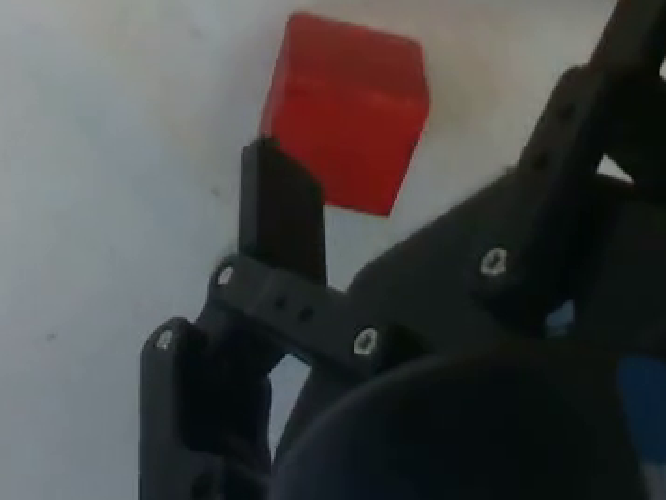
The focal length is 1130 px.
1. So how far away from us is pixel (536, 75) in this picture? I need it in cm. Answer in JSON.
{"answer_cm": 42.4}
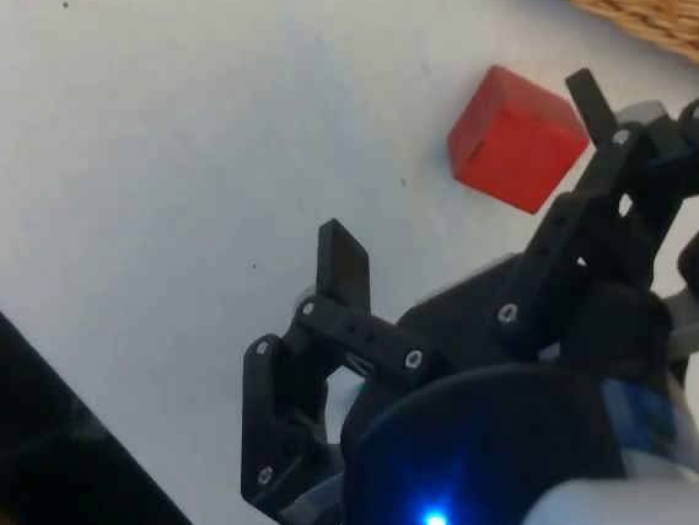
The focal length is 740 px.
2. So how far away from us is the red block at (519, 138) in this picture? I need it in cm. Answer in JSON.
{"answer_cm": 36.8}
